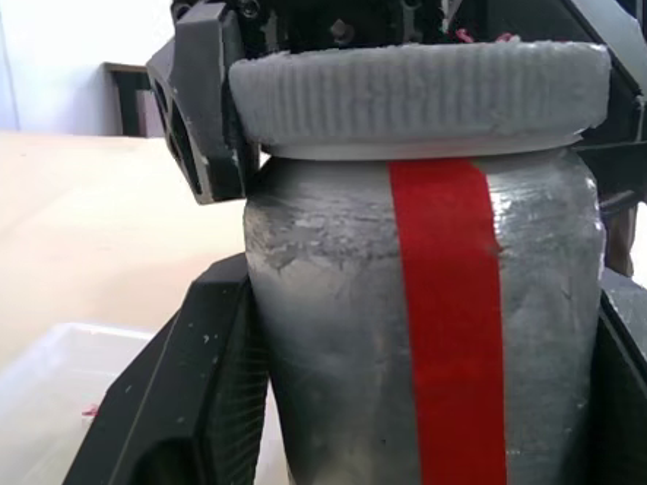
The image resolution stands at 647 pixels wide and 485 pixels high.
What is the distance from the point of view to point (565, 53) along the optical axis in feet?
0.199

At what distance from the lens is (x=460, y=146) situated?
0.063 meters

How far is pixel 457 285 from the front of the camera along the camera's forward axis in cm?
6.1

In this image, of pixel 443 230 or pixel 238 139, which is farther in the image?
pixel 238 139

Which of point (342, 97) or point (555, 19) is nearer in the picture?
point (342, 97)

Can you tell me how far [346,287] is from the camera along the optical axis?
64 mm

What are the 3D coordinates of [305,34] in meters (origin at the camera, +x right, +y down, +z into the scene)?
(-0.004, -0.050, 0.138)

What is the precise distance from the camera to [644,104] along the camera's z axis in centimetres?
7.7

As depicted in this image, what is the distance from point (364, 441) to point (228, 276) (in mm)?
29

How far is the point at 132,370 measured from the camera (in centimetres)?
7.3

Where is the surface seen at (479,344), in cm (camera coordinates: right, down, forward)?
(1.7, 1.1, 6.2)

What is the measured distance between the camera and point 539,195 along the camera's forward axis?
6.2 centimetres

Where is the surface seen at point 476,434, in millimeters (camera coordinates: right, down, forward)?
(17, 22, 64)

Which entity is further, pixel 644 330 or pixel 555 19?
pixel 555 19

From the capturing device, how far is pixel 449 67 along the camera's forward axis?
0.197 feet

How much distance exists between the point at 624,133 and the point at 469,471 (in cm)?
5.2

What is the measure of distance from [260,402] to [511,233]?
4.5cm

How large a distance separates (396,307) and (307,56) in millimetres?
30

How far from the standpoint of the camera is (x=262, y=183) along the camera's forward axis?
7.5 cm
